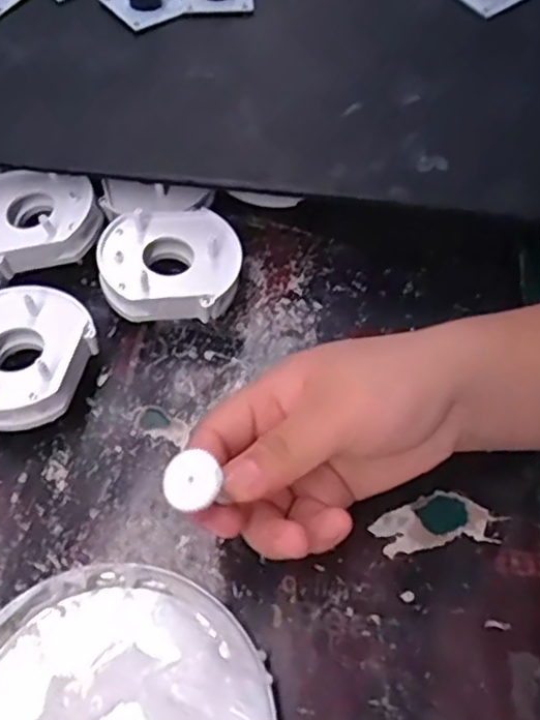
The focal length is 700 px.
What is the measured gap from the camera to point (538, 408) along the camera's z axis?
1.007 feet

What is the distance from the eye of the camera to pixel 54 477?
33.2 cm

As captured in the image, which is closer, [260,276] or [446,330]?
[446,330]

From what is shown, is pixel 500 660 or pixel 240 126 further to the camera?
pixel 240 126

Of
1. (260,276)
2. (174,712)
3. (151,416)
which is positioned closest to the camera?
(174,712)

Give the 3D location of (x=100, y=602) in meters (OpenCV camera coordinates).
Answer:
(-0.072, 0.103, 0.303)

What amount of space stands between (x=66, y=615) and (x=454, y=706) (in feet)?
0.54

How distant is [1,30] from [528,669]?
1.435ft

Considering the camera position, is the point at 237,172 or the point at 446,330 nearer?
the point at 446,330

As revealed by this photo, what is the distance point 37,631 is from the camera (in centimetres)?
29.8

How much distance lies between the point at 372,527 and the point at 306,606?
46 mm

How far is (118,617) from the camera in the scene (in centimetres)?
30.0

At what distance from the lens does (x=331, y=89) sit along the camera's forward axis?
39.5 centimetres

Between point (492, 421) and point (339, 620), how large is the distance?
10.6 cm

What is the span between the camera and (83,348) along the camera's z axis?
33.8 cm

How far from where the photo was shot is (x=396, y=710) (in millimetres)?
282

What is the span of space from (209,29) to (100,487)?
0.919 feet

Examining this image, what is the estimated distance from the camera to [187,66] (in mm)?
395

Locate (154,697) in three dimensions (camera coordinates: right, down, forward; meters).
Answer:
(-0.045, 0.132, 0.279)

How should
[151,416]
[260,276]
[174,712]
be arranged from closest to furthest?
[174,712] < [151,416] < [260,276]

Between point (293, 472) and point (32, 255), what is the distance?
19.7 centimetres

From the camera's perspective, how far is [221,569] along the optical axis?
30.7cm

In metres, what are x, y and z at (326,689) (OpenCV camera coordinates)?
(0.023, 0.132, 0.285)
